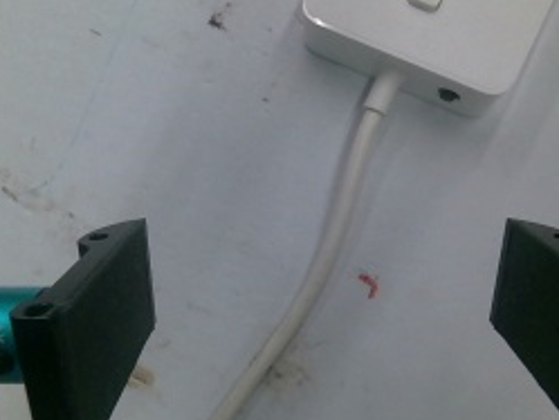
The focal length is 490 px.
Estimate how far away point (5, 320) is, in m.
0.079
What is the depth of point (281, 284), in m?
0.214
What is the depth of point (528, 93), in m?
0.204
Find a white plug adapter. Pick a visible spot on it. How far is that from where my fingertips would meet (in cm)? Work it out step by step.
Where the fingertips would meet: pixel (324, 253), depth ≈ 11.2 cm
White plug adapter: pixel (443, 28), depth ≈ 18.0 cm
Ahead = object depth − fingertip depth = 18.0 − 11.2 = 6.8 cm
Right of the fingertips ≈ 5.0 cm
Down from the fingertips ≈ -8.3 cm
Total distance = √(ahead² + right² + down²) = √(6.8² + 5.0² + (-8.3)²) = 11.8 cm
